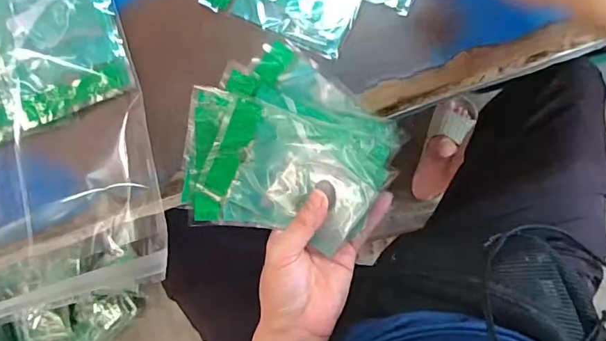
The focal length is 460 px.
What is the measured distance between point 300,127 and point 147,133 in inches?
5.75

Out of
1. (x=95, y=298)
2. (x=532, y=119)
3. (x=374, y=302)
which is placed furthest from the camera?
(x=95, y=298)

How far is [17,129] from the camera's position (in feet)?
1.341

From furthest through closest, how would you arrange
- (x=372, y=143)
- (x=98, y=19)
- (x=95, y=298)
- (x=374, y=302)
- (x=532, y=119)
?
1. (x=95, y=298)
2. (x=532, y=119)
3. (x=374, y=302)
4. (x=98, y=19)
5. (x=372, y=143)

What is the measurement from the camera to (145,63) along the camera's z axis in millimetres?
407

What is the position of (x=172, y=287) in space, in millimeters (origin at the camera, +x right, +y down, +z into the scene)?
(-180, 161, 633)

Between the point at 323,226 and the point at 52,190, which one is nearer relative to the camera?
the point at 323,226

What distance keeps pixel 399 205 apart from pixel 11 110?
84.7 cm

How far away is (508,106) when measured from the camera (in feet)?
2.101

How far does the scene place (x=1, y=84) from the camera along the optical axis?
40.8 centimetres

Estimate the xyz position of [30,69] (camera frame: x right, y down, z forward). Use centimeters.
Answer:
(-24.1, -8.9, 39.7)

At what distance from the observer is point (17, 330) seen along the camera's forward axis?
110.7 cm

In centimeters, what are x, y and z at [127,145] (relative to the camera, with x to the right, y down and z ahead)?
(-15.4, -2.2, 39.8)

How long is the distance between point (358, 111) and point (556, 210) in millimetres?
338

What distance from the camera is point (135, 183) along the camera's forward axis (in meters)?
0.394

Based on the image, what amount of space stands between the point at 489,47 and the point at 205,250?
1.447 ft

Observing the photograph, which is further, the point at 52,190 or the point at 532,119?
the point at 532,119

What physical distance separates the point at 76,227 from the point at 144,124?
0.139 m

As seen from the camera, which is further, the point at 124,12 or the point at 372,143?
the point at 124,12

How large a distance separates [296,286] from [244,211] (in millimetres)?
83

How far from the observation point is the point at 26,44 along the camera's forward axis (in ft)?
1.296

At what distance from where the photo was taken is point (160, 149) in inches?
15.98

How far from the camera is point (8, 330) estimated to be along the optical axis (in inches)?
43.49
